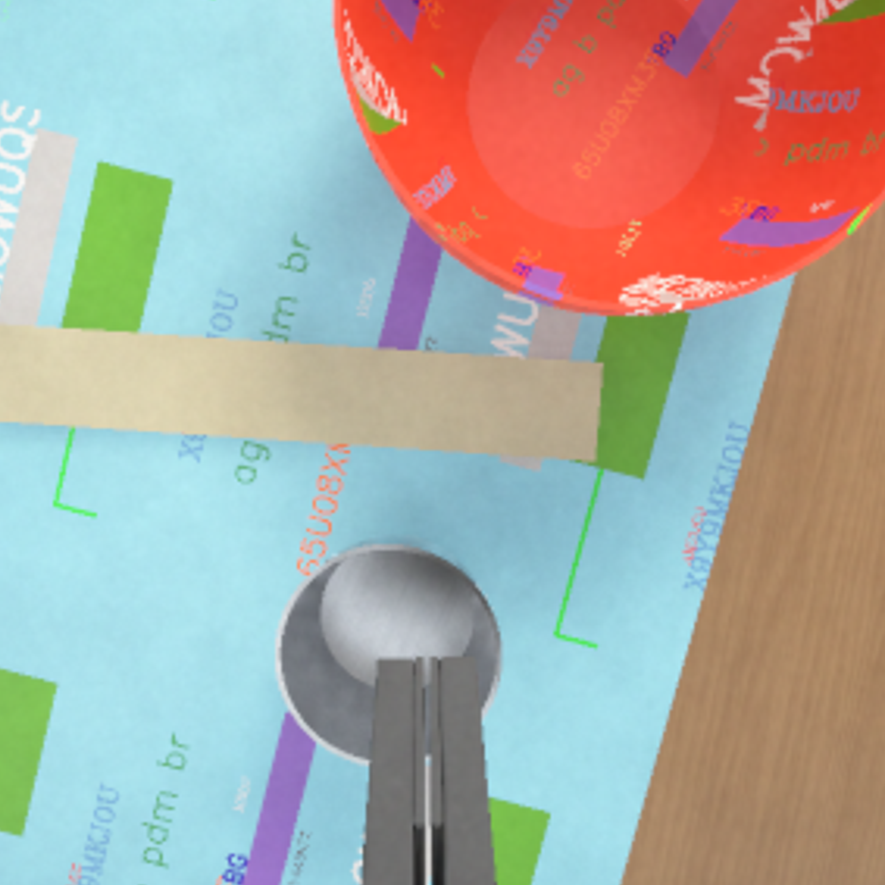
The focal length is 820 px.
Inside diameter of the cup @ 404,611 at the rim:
5.4 cm
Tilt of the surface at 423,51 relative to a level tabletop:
49°
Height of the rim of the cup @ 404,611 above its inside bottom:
3.8 cm
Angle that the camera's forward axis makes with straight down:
3°
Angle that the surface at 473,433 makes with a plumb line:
90°
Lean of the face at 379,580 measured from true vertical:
90°
